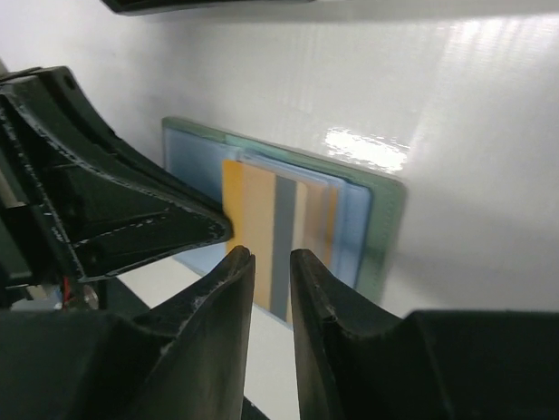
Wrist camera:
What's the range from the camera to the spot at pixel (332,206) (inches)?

approx. 6.3 in

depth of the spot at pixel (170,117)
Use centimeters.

approx. 22.1 cm

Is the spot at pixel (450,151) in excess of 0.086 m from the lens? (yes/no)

yes

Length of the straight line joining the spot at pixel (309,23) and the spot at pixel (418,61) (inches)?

approx. 1.9 in

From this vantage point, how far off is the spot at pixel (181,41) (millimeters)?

approx. 197 mm

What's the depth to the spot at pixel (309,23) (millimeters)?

approx. 147 mm

